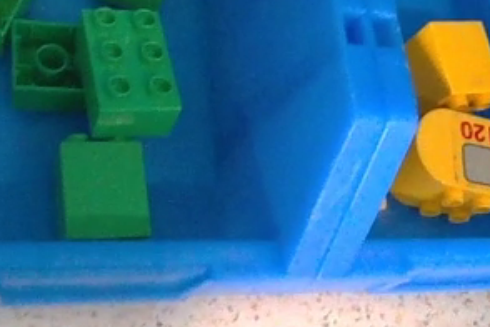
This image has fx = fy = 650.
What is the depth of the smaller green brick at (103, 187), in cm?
24.5
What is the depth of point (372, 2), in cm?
20.3
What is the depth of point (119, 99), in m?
0.24
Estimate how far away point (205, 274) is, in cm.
22.3
